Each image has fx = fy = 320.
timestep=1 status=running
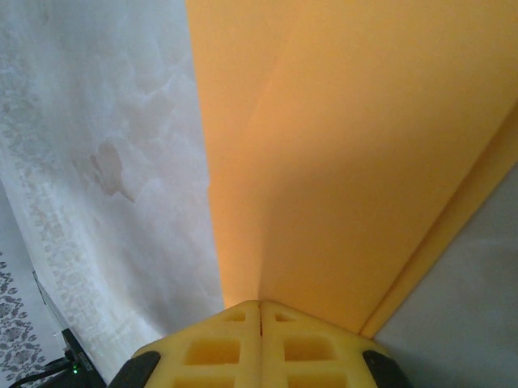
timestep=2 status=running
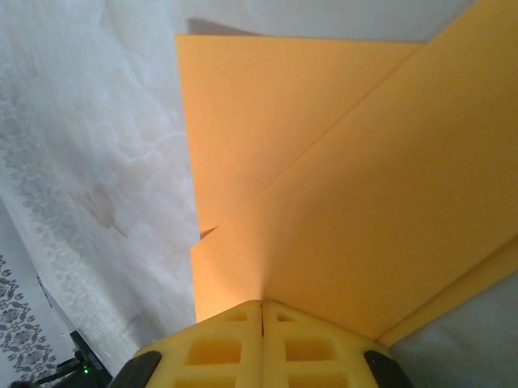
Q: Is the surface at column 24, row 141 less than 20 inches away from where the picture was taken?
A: Yes.
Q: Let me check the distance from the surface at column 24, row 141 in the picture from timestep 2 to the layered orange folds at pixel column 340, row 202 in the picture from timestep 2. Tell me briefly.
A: Approximately 10.6 inches.
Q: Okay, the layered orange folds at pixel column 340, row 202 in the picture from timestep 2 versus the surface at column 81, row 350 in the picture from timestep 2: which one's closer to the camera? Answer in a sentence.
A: The closer one is the layered orange folds at pixel column 340, row 202 in the picture from timestep 2.
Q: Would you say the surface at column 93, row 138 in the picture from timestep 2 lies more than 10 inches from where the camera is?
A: No.
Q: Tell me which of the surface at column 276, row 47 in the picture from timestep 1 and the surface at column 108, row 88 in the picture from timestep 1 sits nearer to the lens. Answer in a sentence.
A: The surface at column 276, row 47 in the picture from timestep 1 is the nearer one.
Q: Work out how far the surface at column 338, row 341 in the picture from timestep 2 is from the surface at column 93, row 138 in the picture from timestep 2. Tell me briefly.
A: ~5.1 inches
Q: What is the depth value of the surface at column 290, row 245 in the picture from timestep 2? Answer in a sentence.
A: The surface at column 290, row 245 in the picture from timestep 2 sits about 3.0 inches away.
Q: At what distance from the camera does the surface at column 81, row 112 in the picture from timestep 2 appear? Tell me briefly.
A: Approximately 5.4 inches.
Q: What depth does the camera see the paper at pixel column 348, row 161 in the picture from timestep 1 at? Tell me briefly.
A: 2.3 inches or so.
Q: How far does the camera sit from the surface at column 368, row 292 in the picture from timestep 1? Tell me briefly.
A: Depth: 2.6 inches.
